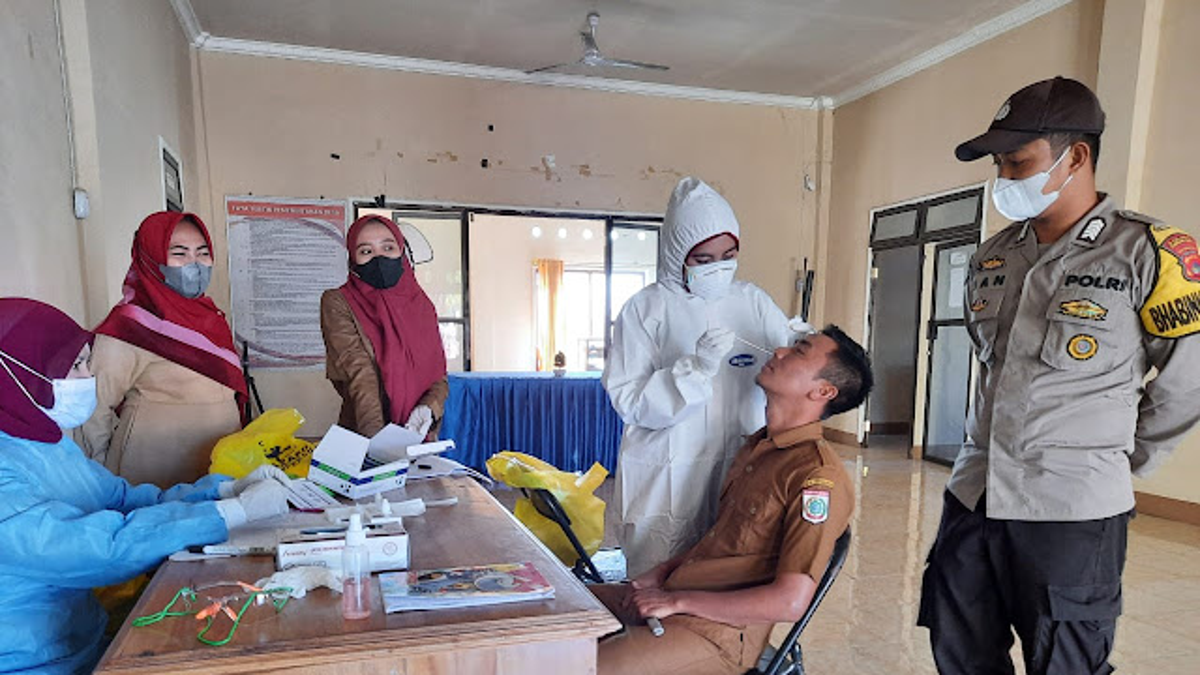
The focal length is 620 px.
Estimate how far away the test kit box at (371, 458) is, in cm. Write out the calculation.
Edge pixels: (314, 447), (453, 447)
Real span ~ 33.3 cm
Span in the image = 453 - 314 = 139 px
Distance = focal length * real span / span in the image = 620 * 33.3 / 139 = 148.5 cm
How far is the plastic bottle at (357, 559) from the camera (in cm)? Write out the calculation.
Edge pixels: (354, 513), (356, 619)
Real span ~ 16.9 cm
Span in the image = sqrt((356 - 354)**2 + (619 - 513)**2) = 106 px
Distance = focal length * real span / span in the image = 620 * 16.9 / 106 = 98.8 cm
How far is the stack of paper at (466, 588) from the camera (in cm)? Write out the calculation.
Edge pixels: (380, 593), (548, 581)
Real span ~ 27.2 cm
Span in the image = sqrt((548 - 380)**2 + (593 - 581)**2) = 168 px
Distance = focal length * real span / span in the image = 620 * 27.2 / 168 = 100.4 cm
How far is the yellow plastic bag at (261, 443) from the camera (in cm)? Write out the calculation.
Edge pixels: (213, 446), (314, 446)
Real span ~ 28.0 cm
Span in the image = 314 - 213 = 101 px
Distance = focal length * real span / span in the image = 620 * 28.0 / 101 = 171.9 cm
